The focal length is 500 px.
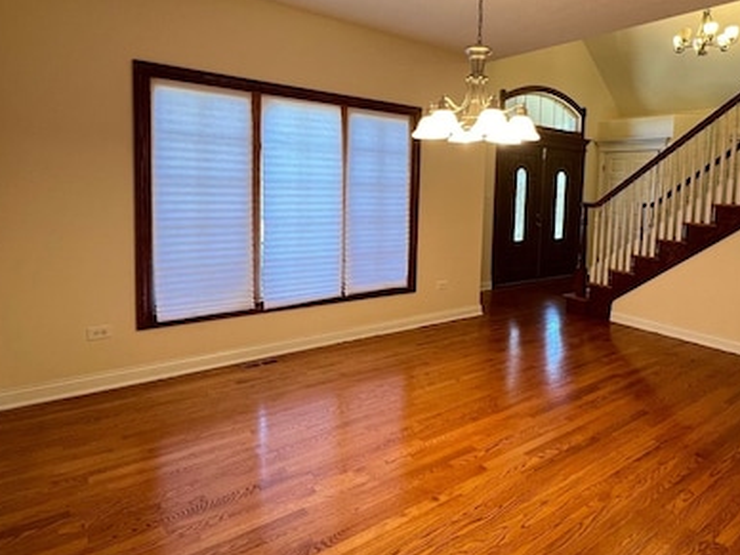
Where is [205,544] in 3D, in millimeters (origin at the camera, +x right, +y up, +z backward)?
(-619, -1050, -2262)

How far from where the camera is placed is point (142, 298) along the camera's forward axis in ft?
12.7

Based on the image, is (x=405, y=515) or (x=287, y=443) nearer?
(x=405, y=515)

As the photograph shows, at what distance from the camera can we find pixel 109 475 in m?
2.80

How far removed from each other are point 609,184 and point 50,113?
7450mm

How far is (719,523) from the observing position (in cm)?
209

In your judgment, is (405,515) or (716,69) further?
(716,69)

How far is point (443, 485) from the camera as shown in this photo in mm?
2521

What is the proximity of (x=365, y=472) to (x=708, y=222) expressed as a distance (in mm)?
3966

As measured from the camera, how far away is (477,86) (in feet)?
7.96

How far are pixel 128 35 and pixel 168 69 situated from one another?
0.29 meters

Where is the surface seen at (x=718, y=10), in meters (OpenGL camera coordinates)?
(4.41, 3.38, -5.32)

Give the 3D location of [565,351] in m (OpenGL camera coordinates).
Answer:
(1.79, -0.67, -4.33)

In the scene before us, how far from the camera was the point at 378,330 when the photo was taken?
493cm

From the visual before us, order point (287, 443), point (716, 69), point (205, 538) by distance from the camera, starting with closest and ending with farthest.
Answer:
1. point (205, 538)
2. point (287, 443)
3. point (716, 69)

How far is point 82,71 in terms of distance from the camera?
11.3 feet

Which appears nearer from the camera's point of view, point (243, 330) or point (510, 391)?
point (510, 391)

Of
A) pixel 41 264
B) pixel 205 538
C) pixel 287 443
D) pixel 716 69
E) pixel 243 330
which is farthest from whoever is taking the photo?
pixel 716 69

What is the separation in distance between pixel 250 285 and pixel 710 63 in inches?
255

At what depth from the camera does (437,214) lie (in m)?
5.07

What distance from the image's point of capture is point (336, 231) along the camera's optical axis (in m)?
4.54

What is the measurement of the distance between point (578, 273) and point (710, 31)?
9.88 feet

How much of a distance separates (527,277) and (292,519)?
572 centimetres
